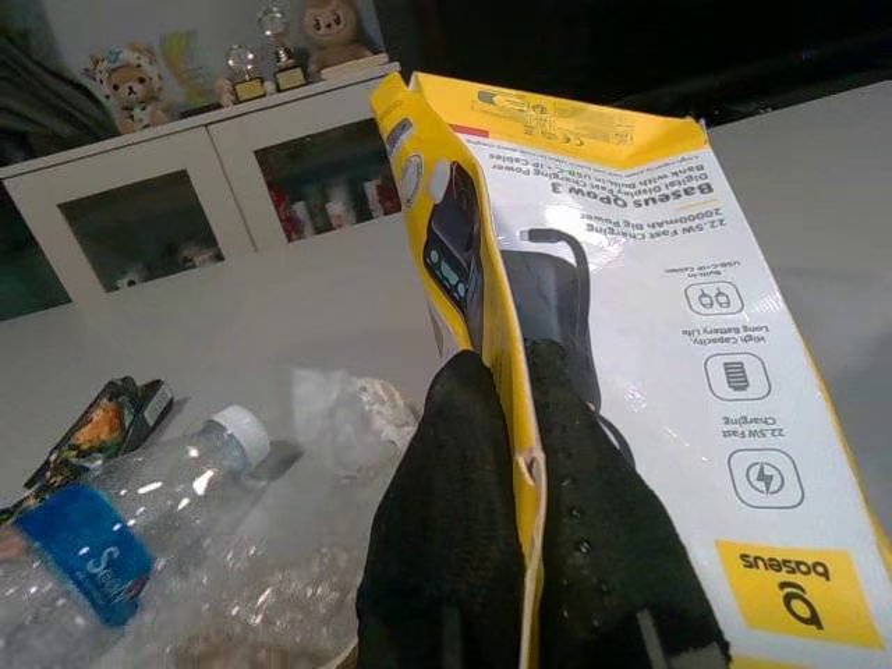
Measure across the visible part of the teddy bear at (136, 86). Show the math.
Actual size ≈ 12.5 cm
Edge pixels: (103, 96), (161, 79)
Apparent size = √((161 − 103)² + (96 − 79)²) = 60 px
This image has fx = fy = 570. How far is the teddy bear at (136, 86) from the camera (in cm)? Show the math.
Distance = focal length × actual size ÷ apparent size = 570 × 12.5 ÷ 60 = 118.8 cm
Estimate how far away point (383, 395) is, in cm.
26.9
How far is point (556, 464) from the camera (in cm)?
6.5
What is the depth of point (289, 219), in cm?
113.7
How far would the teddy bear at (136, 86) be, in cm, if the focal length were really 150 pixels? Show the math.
Distance = focal length × actual size ÷ apparent size = 150 × 12.5 ÷ 60 = 31.2 cm
